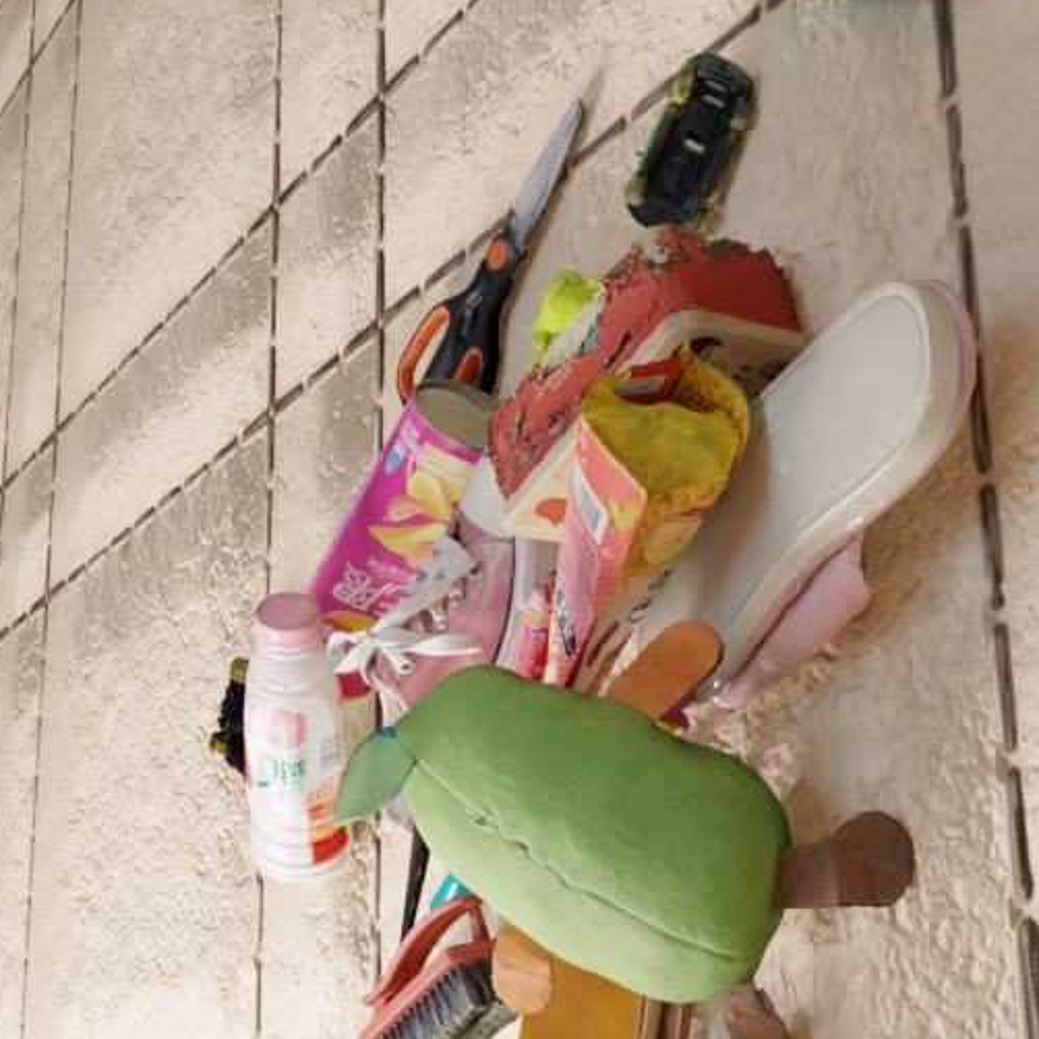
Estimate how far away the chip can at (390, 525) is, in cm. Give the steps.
Opposite edges: (410, 392), (402, 711)
Physical size across the view ≈ 19.5 cm
Size in the image = √((410 - 402)² + (711 - 392)²) = 319 px
Focal length ≈ 1900 px
Depth = focal length × physical size / size in the image = 1900 × 19.5 / 319 = 116.1 cm
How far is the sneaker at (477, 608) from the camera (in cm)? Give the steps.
Opposite edges: (501, 494), (382, 720)
Physical size across the view ≈ 14.4 cm
Size in the image = √((501 - 382)² + (720 - 494)²) = 255 px
Depth = focal length × physical size / size in the image = 1900 × 14.4 / 255 = 107.3 cm
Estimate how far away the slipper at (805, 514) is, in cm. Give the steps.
Opposite edges: (938, 282), (651, 637)
Physical size across the view ≈ 19.9 cm
Size in the image = √((938 - 651)² + (637 - 282)²) = 457 px
Depth = focal length × physical size / size in the image = 1900 × 19.9 / 457 = 82.7 cm
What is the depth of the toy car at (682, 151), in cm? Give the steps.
Opposite edges: (725, 58), (651, 228)
Physical size across the view ≈ 9.4 cm
Size in the image = √((725 - 651)² + (228 - 58)²) = 185 px
Depth = focal length × physical size / size in the image = 1900 × 9.4 / 185 = 96.5 cm
